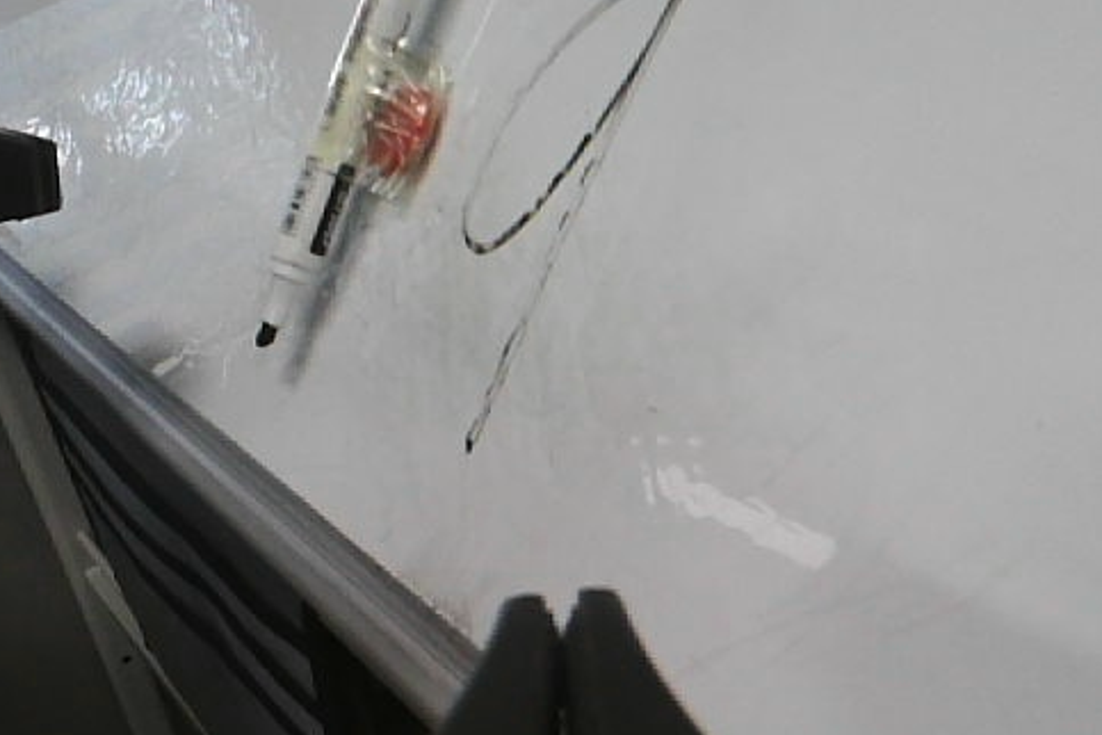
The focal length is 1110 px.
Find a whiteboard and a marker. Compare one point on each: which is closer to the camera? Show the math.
Whiteboard: pixel (890, 384), depth ~ 21.3 cm
Marker: pixel (352, 156), depth ~ 32.9 cm
Compare the depths: 21.3 < 32.9
Answer: whiteboard
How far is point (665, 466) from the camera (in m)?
0.244
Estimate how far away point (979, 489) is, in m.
0.197
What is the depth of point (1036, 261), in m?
0.201
